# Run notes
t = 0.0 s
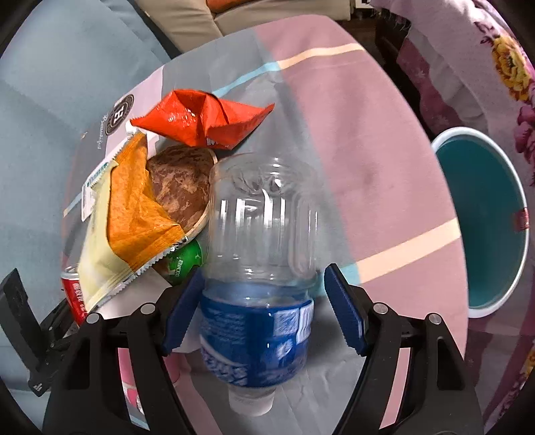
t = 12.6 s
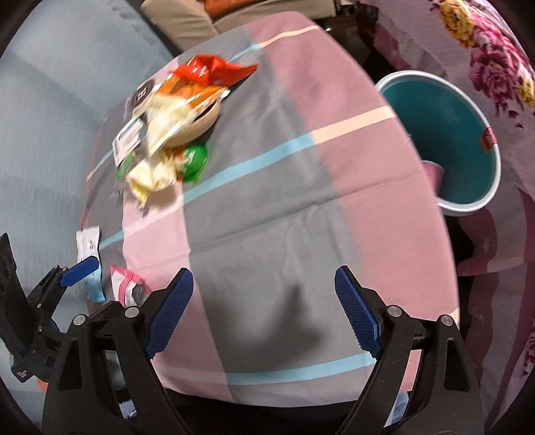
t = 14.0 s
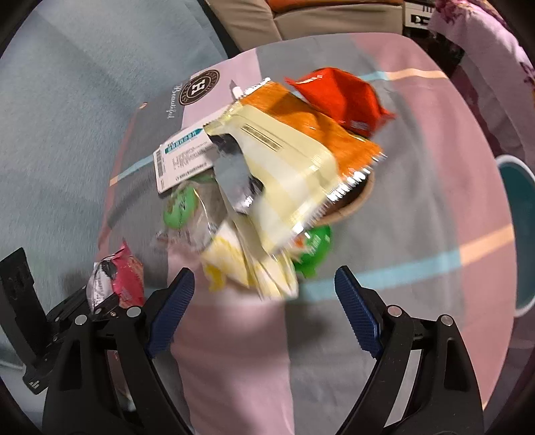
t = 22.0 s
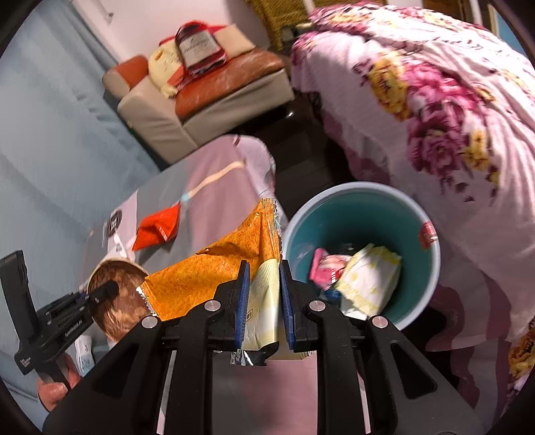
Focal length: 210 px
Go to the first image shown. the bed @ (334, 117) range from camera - 15 cm
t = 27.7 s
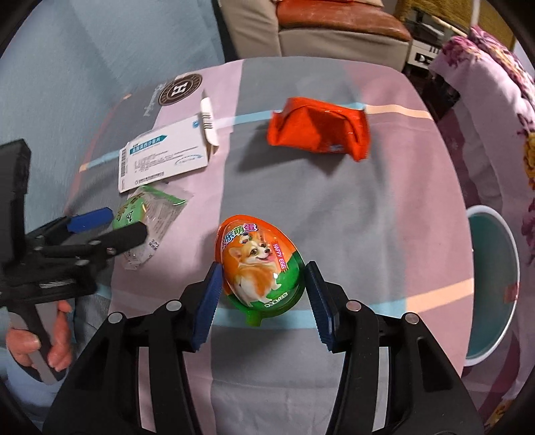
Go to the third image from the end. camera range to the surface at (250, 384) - 14 cm
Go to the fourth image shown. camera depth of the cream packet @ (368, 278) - 33 cm
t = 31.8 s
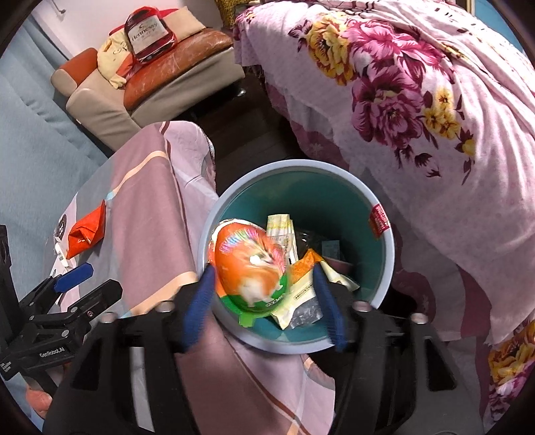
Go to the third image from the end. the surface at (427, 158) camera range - 25 cm
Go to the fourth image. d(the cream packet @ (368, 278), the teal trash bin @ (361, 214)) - 12 cm
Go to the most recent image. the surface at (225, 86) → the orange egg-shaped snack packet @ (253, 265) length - 114 cm
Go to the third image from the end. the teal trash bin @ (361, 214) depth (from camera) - 33 cm
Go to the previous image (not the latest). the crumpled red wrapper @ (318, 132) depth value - 16 cm
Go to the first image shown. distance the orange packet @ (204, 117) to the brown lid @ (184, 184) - 8 cm
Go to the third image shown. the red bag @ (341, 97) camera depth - 14 cm
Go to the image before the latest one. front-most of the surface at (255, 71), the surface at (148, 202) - the surface at (148, 202)
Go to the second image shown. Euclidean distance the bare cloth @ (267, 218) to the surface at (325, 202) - 5 cm
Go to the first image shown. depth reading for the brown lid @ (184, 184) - 18 cm
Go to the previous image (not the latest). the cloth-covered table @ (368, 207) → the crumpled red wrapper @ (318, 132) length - 8 cm
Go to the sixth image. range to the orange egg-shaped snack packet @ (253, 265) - 11 cm
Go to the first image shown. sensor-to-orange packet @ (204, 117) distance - 12 cm
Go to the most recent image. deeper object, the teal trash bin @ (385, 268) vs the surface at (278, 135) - the surface at (278, 135)
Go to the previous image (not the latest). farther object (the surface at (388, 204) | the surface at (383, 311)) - the surface at (388, 204)
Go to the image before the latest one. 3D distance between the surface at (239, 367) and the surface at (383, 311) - 12 cm
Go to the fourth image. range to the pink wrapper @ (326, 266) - 35 cm
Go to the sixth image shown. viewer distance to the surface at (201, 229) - 30 cm
